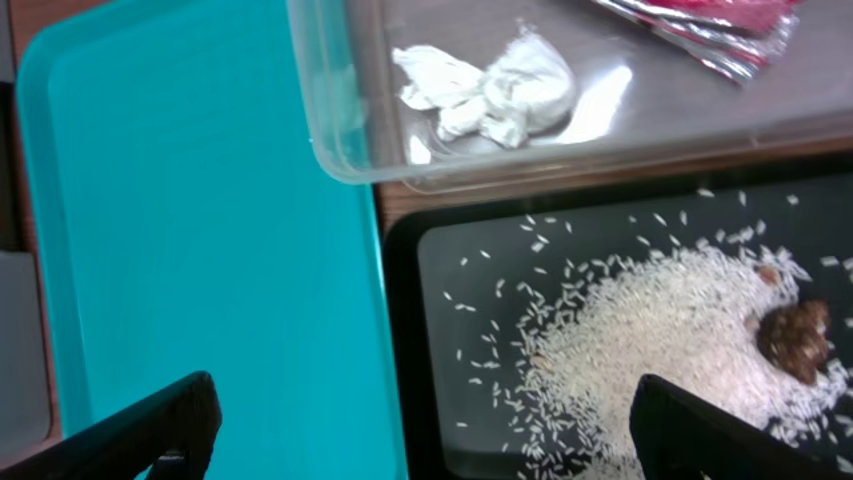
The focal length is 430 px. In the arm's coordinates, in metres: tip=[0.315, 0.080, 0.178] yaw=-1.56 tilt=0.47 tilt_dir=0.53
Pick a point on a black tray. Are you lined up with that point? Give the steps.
Black tray: pixel (436, 238)
Going straight down, the gripper lands at: (495, 288)
Gap right in the image ≈ -0.038 m
Gap up in the image ≈ 0.031 m
Image right, in the arm's axes = (cos(yaw), sin(yaw)) = (cos(-1.56), sin(-1.56)) = (0.011, -1.000)
Image up, in the arm's axes = (-sin(yaw), cos(yaw)) = (1.000, 0.011)
Move = gap right × image right + gap up × image up = -0.038 × (0.011, -1.000) + 0.031 × (1.000, 0.011) = (0.031, 0.038) m
Target = tip + move = (0.315, 0.080) + (0.031, 0.038) = (0.346, 0.118) m
Length of the move = √(0.031² + 0.038²) = 0.049 m
Lined up (within 0.02 m)? 0.049 ≥ 0.02, so no
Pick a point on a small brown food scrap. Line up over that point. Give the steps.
Small brown food scrap: pixel (792, 340)
Going straight down, the gripper lands at: (495, 288)
Gap right in the image ≈ 0.147 m
Gap up in the image ≈ -0.016 m
Image right, in the arm's axes = (cos(yaw), sin(yaw)) = (cos(-1.56), sin(-1.56)) = (0.011, -1.000)
Image up, in the arm's axes = (-sin(yaw), cos(yaw)) = (1.000, 0.011)
Move = gap right × image right + gap up × image up = 0.147 × (0.011, -1.000) + (-0.016) × (1.000, 0.011) = (-0.014, -0.147) m
Target = tip + move = (0.315, 0.080) + (-0.014, -0.147) = (0.301, -0.067) m
Length of the move = √((-0.014)² + (-0.147)²) = 0.148 m
Already lined up (within 0.02 m)? 0.148 ≥ 0.02, so no
